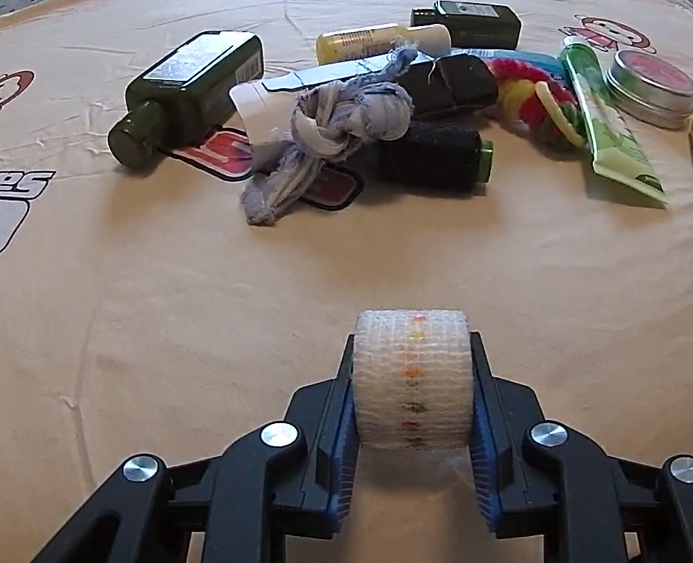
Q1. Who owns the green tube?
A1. I can't tell from the photo who owns the green tube.

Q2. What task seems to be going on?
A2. Gripping a roll of textured wrap or tape

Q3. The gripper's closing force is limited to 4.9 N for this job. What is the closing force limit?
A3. The closing force limit is 4.9 N.

Q4. How much distance separates the camera from the surface at (688, 371) (centimeters)?
A4. 13.1 centimeters

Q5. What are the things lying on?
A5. A tan sheet with cartoon prints

